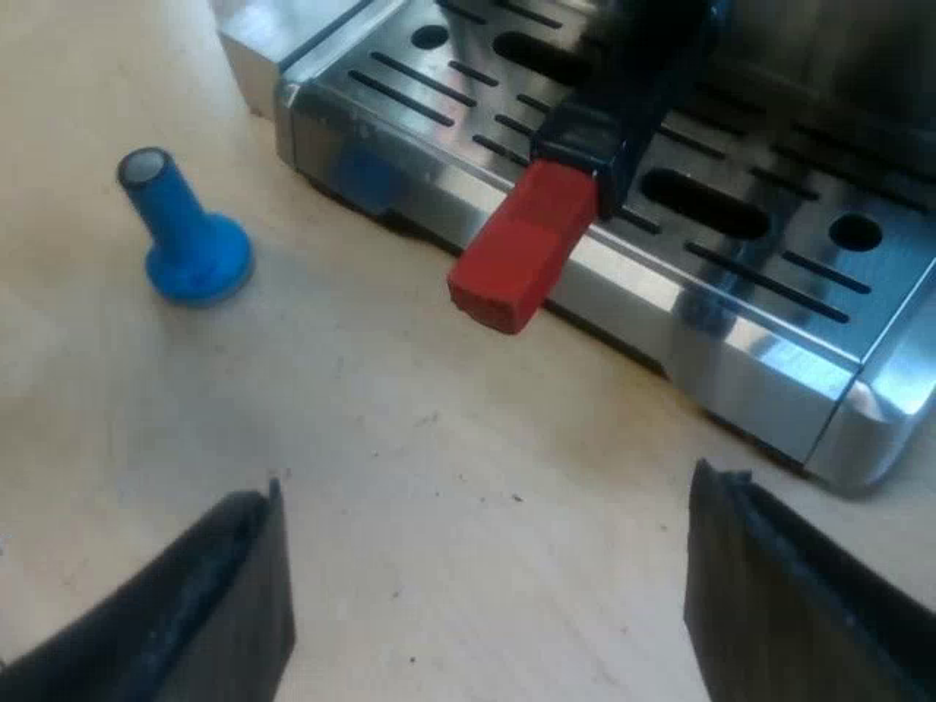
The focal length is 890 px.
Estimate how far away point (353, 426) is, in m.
0.384
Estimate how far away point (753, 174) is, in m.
0.362
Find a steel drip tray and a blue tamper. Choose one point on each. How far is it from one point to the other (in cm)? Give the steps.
Steel drip tray: pixel (762, 263), depth ≈ 33.5 cm
Blue tamper: pixel (199, 256), depth ≈ 42.0 cm
Gap across the image ≈ 23.7 cm
Depth gap = 42.0 - 33.5 = 8.5 cm
Straight-line distance = √(gap across the image² + depth gap²) = √(23.7² + 8.5²) = 25.2 cm
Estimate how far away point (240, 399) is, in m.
0.399
